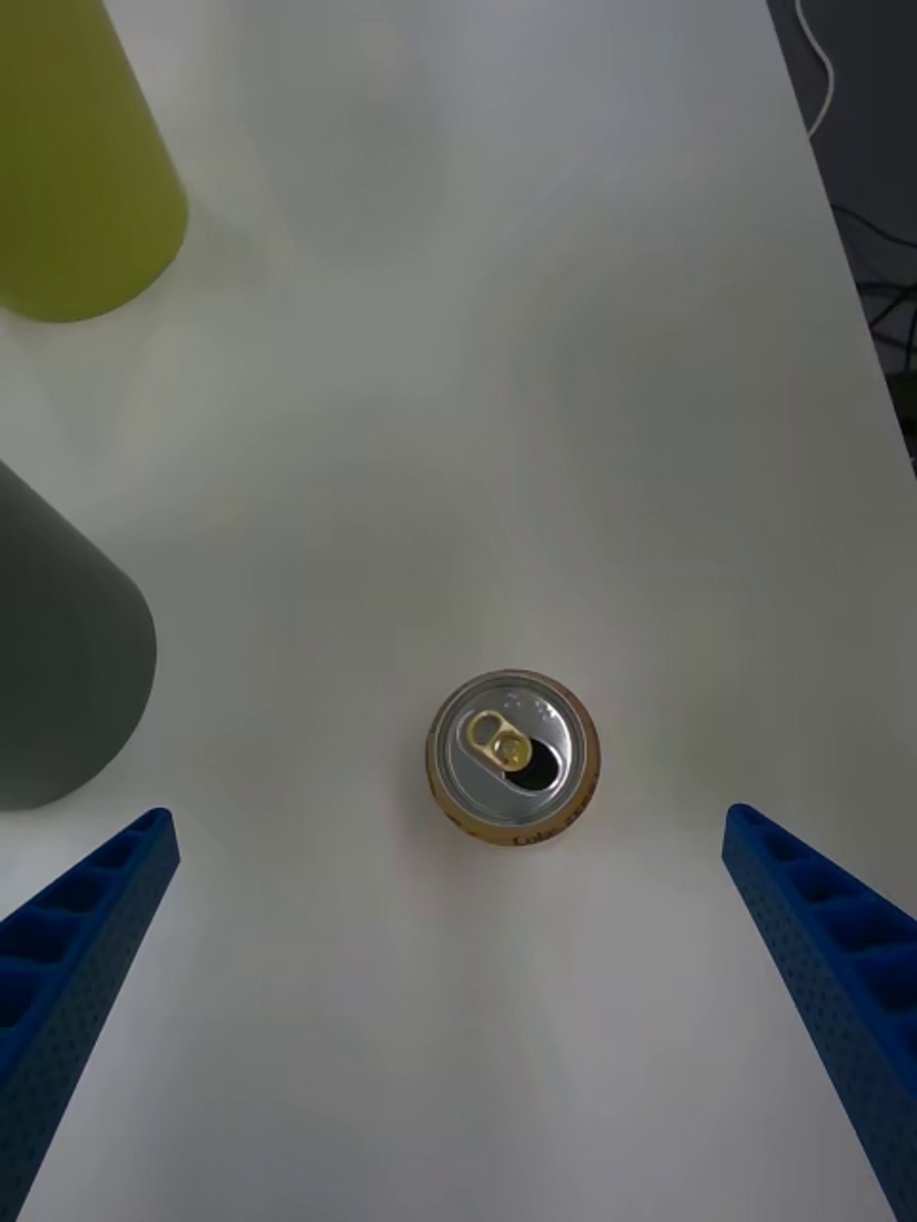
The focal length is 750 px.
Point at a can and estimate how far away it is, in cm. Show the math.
Pixel: (497, 757)
Endpoints: (512, 671), (512, 844)
Apparent span = 844 - 671 = 173 px
Actual span ≈ 6.3 cm
Depth = focal length · actual span / apparent span = 750 · 6.3 / 173 = 27.3 cm
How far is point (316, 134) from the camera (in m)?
0.555
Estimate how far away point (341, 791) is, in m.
0.397
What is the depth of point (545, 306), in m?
0.480
